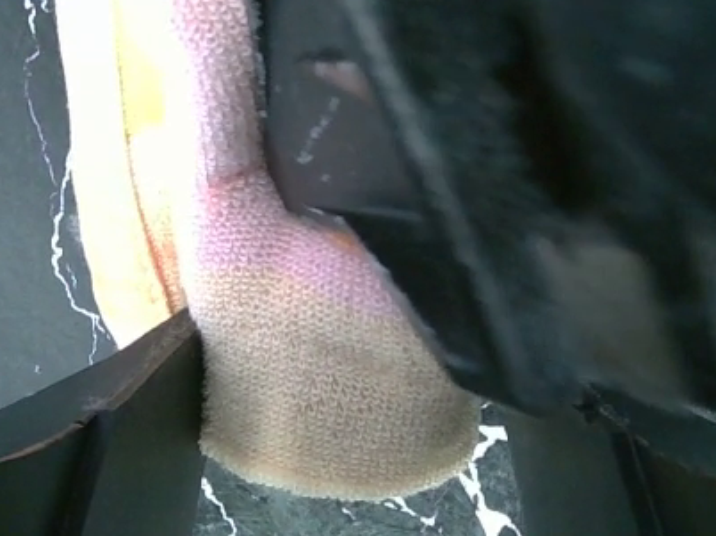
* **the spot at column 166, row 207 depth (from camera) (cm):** 13.4
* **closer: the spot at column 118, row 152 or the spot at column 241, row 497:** spot at column 118, row 152
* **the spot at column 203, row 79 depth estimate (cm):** 10.7
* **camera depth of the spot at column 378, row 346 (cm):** 11.4
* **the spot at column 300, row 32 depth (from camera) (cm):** 7.7
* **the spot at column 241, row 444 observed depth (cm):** 12.3
